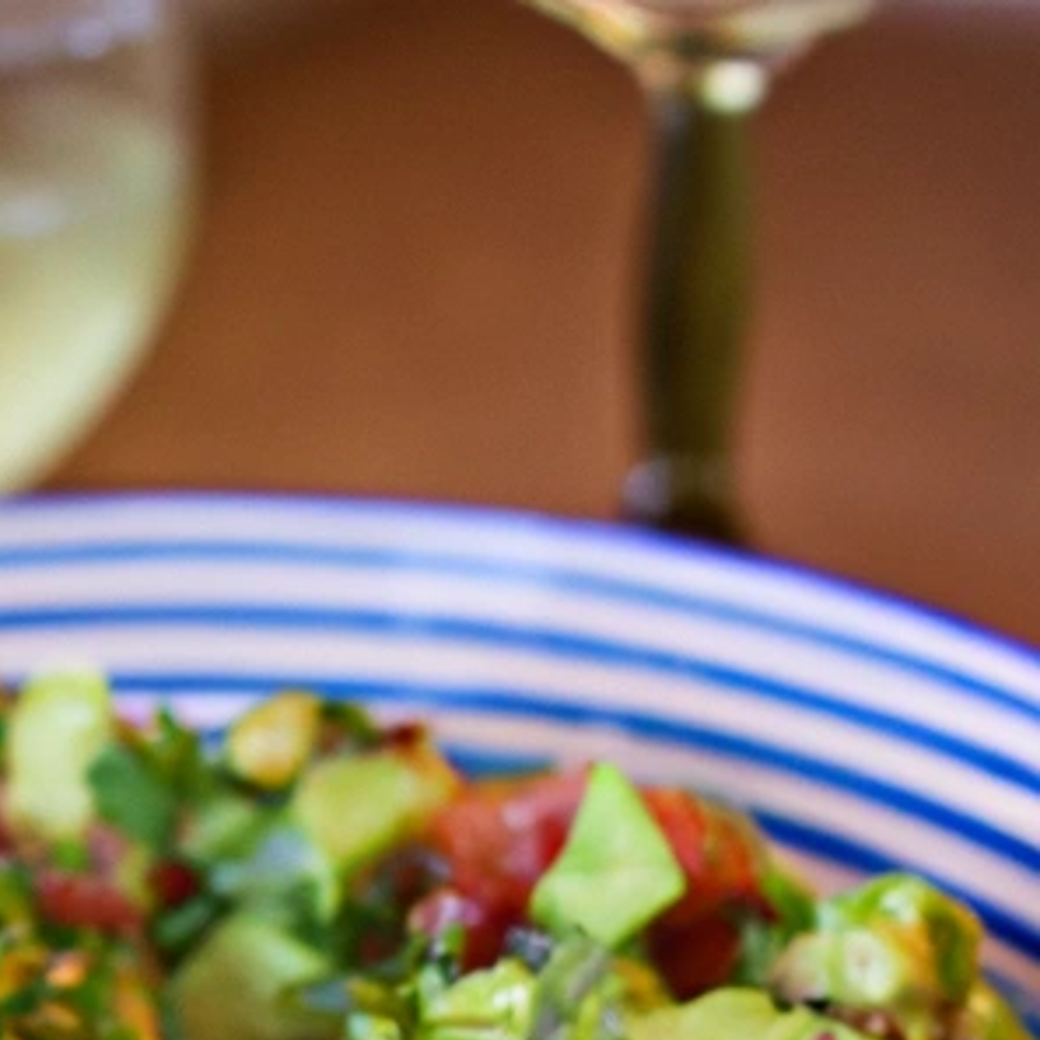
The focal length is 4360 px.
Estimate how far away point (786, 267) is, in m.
0.884
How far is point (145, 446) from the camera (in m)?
0.780
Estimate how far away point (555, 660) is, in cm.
53.0
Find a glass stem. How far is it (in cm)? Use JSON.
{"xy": [695, 295], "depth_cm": 60.8}
